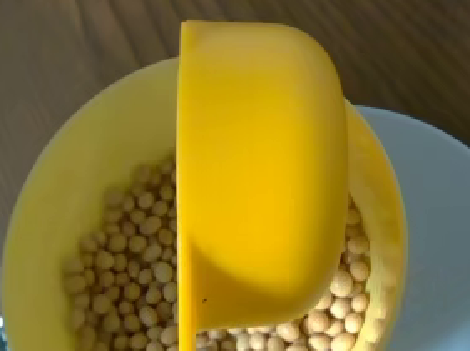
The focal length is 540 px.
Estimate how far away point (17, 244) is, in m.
0.175
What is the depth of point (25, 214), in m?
0.177
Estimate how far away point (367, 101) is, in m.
0.224
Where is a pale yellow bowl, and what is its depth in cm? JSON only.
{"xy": [35, 264], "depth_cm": 18.1}
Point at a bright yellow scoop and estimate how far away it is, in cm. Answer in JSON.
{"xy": [258, 166], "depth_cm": 9.9}
